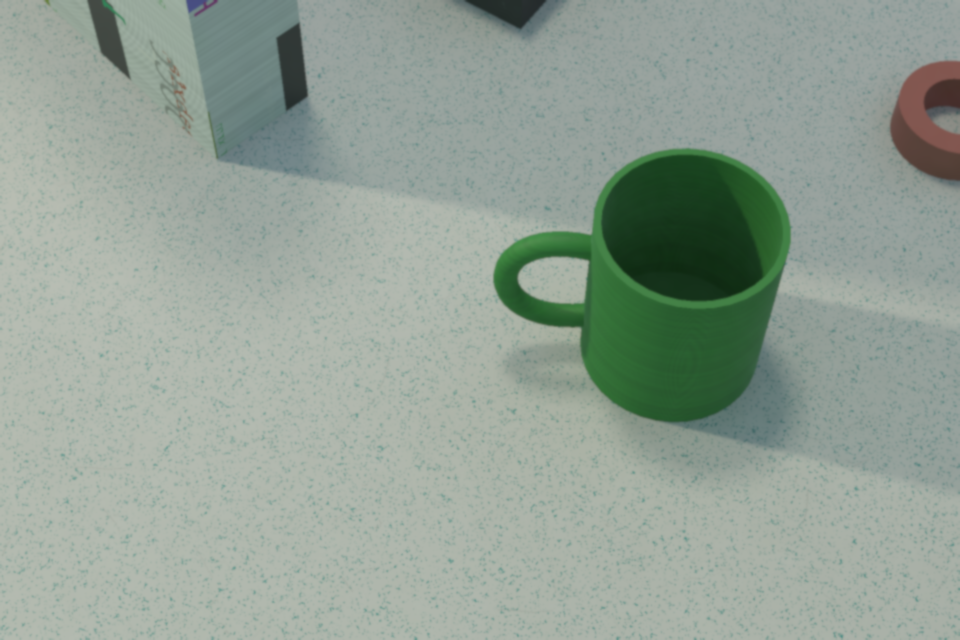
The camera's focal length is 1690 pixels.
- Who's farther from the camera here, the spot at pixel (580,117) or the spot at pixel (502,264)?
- The spot at pixel (580,117).
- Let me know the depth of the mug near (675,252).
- Approx. 70.3 cm.
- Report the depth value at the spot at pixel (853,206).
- Approx. 74.0 cm.
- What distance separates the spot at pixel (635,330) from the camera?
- Approx. 63.4 cm.
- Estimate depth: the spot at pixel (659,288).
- Approx. 71.1 cm.
